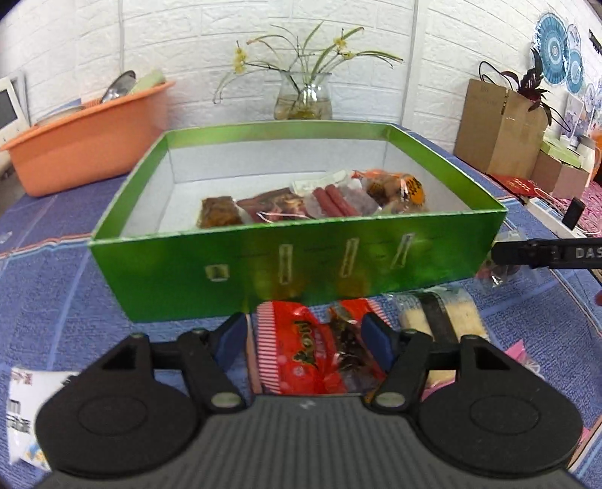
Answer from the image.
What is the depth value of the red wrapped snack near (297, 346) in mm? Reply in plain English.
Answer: The camera's distance to the red wrapped snack near (297, 346) comes out to 142 mm.
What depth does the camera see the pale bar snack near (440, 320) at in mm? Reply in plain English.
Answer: From where the picture was taken, the pale bar snack near (440, 320) is about 158 mm away.
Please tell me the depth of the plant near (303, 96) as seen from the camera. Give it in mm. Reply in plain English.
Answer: The picture puts the plant near (303, 96) at a depth of 442 mm.
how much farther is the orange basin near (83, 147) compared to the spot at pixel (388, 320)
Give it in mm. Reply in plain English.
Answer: Taking the spot at pixel (388, 320) as the reference, the orange basin near (83, 147) is farther away by 93 mm.
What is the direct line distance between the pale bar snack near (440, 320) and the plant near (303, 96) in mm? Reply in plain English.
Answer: The pale bar snack near (440, 320) and the plant near (303, 96) sit about 434 mm from each other.
